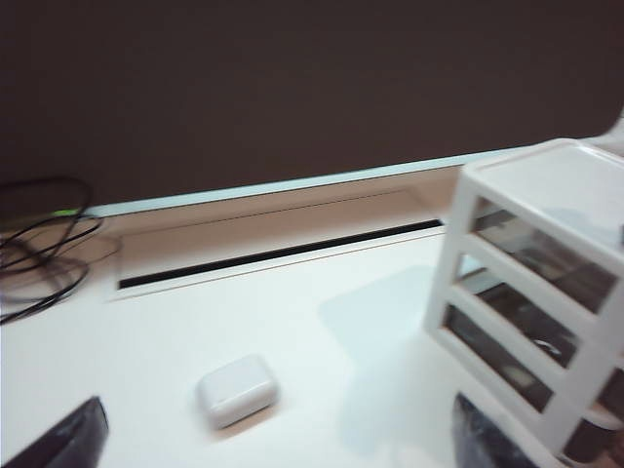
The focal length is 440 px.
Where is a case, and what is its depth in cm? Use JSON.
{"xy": [238, 389], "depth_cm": 32.1}
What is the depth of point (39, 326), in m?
0.389
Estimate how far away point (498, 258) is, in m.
0.304
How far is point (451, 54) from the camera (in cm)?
54.7
